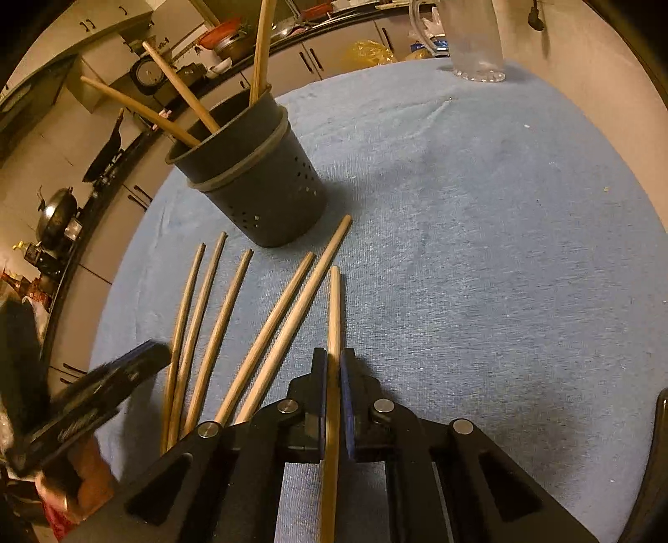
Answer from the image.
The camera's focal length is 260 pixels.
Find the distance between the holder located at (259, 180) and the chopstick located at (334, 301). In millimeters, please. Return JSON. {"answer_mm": 83}
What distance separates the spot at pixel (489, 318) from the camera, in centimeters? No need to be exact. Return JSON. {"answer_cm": 11}
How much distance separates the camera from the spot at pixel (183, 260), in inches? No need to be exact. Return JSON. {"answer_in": 10}
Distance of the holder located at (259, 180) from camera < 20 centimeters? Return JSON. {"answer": true}
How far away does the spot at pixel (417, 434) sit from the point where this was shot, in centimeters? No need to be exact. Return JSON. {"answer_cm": 6}
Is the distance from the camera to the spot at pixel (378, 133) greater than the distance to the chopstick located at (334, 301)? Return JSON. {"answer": true}
